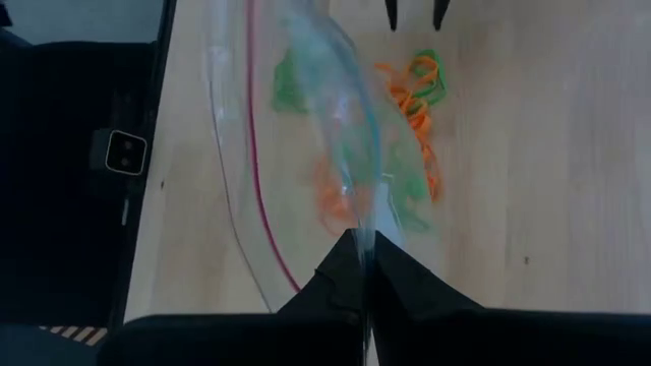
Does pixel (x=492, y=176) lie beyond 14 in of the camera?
No.
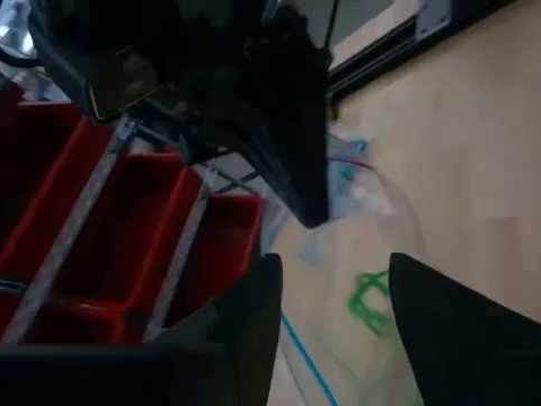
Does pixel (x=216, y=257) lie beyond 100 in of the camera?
No.
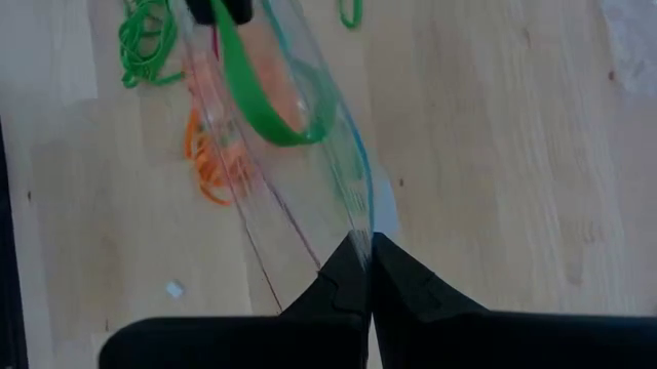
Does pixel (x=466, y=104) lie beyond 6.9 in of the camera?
Yes.
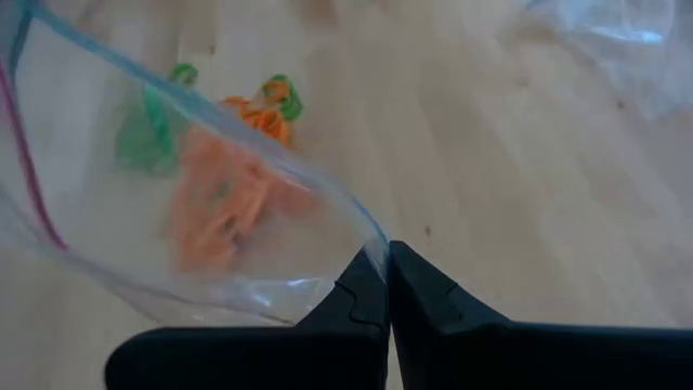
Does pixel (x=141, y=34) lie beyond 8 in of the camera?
Yes.
